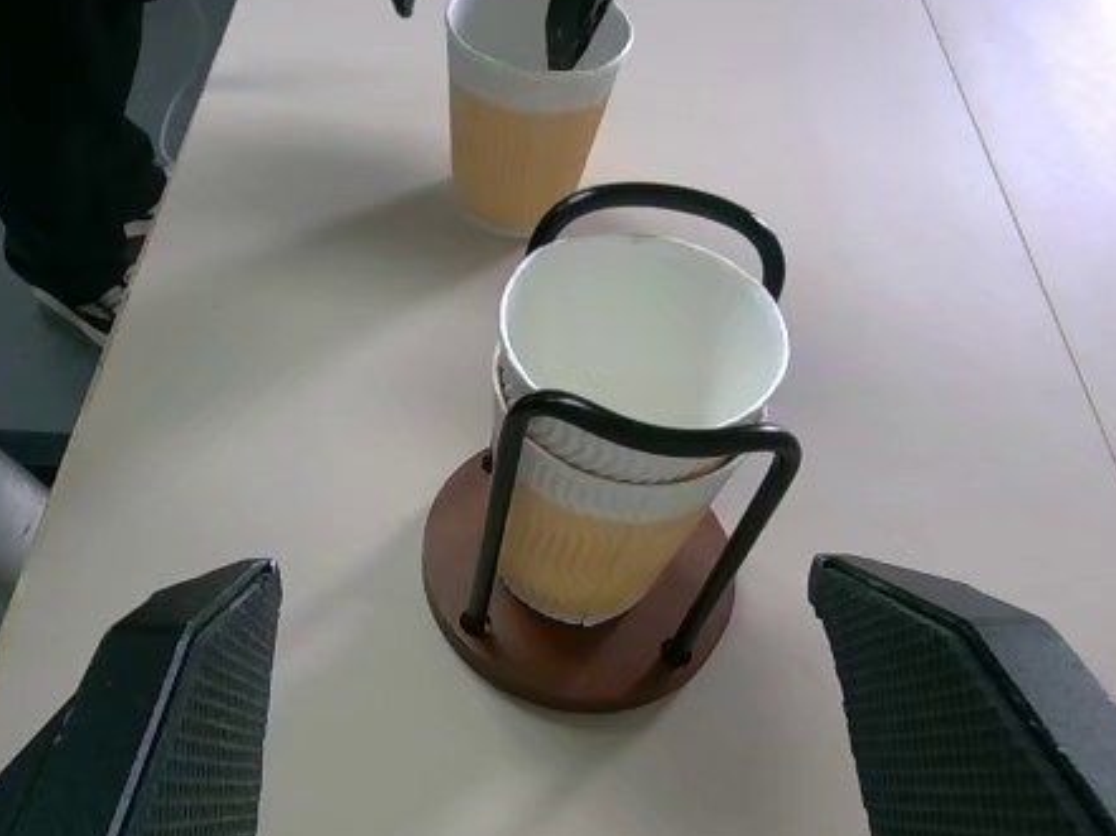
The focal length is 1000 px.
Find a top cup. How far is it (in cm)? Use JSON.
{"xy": [523, 119], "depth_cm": 38.1}
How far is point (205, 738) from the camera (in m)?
0.077
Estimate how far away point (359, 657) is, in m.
0.314
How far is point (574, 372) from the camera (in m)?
0.278
